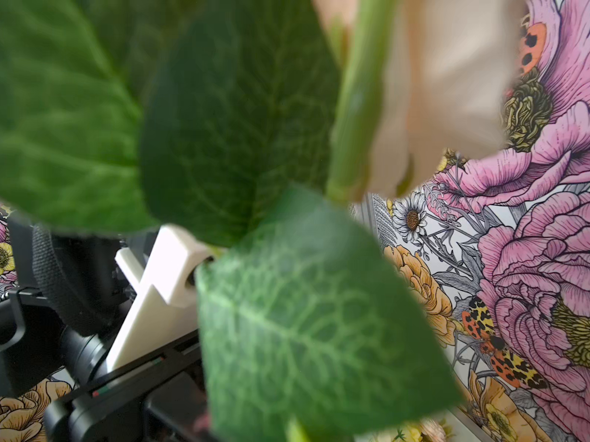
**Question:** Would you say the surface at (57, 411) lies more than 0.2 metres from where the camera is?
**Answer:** no

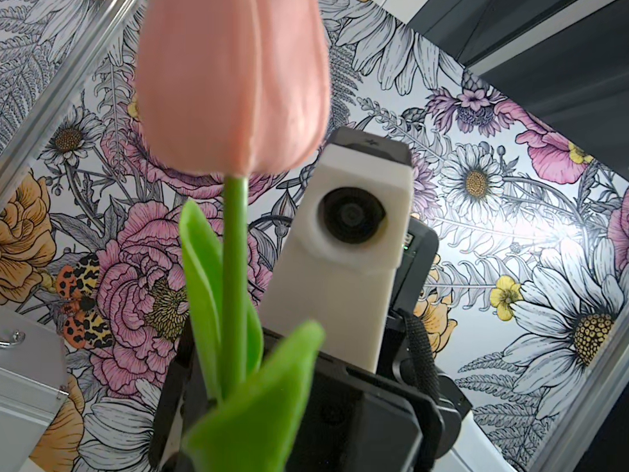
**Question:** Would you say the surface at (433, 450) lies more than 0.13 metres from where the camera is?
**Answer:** yes

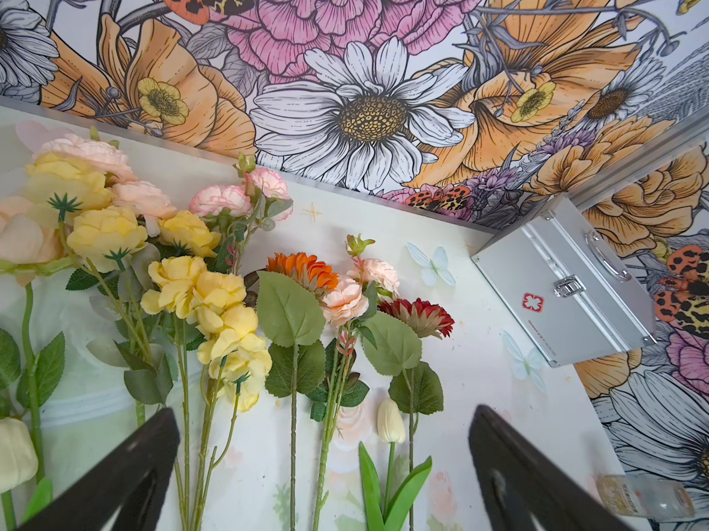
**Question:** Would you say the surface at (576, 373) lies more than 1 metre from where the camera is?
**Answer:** no

